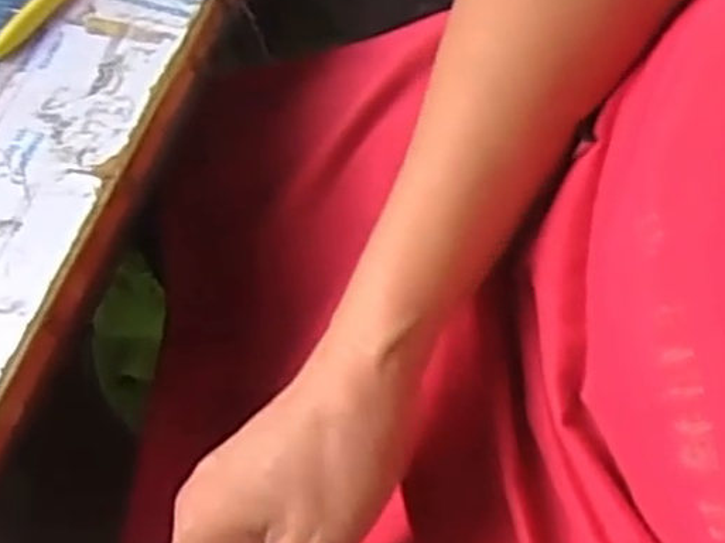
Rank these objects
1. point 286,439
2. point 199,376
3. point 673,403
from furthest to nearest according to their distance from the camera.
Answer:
point 199,376 > point 286,439 > point 673,403

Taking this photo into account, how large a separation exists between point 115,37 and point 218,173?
10.2 cm

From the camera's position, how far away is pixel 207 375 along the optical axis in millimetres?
486

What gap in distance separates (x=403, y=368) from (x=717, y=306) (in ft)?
0.35

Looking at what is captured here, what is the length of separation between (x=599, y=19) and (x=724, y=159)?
0.311 ft

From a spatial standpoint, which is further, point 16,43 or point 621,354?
point 16,43

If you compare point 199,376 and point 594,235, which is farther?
point 199,376

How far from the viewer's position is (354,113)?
0.49 m

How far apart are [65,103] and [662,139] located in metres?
0.29

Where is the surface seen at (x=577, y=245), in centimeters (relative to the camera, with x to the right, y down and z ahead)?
(8.0, -1.0, 32.8)

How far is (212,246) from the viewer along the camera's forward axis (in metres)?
0.52

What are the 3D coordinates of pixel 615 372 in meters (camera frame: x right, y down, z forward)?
(0.085, 0.034, 0.296)

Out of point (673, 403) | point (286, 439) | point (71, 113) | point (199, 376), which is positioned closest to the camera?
point (673, 403)

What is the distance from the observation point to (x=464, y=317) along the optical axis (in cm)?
35.3

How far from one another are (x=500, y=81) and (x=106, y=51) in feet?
0.74

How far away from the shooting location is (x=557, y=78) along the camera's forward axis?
334 millimetres

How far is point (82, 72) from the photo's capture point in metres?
0.45

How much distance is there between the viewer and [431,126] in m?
0.34

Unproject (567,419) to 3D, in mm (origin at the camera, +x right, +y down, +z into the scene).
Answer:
(72, 52, 312)

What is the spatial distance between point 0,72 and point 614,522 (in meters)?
0.36

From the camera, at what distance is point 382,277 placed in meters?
0.32

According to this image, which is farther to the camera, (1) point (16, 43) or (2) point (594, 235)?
(1) point (16, 43)

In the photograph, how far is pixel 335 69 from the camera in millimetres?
517
